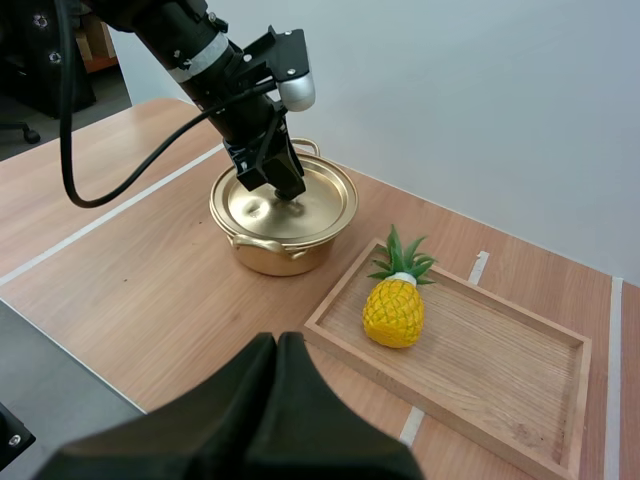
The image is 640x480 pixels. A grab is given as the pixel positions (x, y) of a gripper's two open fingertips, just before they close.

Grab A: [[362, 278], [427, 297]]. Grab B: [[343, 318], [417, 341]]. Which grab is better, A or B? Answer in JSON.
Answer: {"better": "A", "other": "off_balance"}

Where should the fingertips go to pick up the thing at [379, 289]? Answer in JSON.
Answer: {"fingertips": [[360, 294], [438, 288]]}

